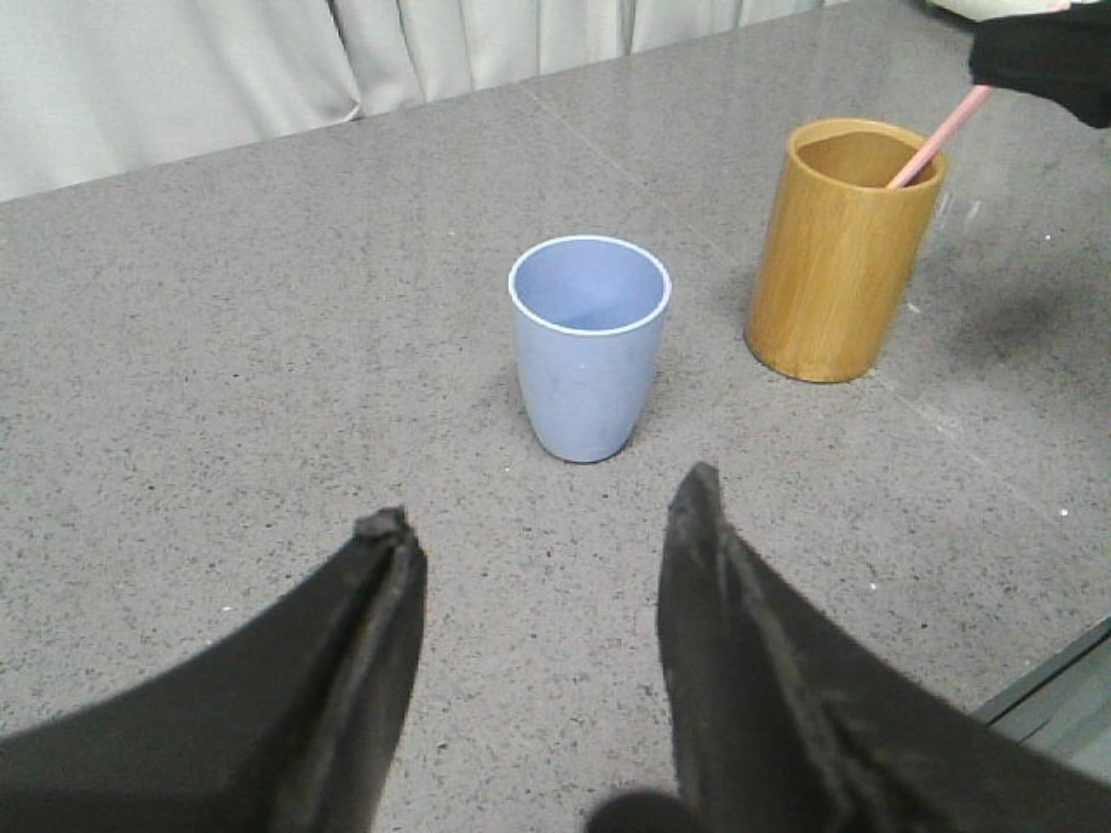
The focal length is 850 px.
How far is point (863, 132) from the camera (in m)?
0.480
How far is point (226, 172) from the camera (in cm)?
68.4
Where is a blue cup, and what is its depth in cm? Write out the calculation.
Location: (587, 294)
Endpoints: (584, 235), (608, 457)
Size in the image = √((608 − 584)² + (457 − 235)²) = 223 px
Actual size ≈ 11.9 cm
Distance from the camera = focal length × actual size / size in the image = 850 × 11.9 / 223 = 45.4 cm
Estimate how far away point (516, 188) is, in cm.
67.4
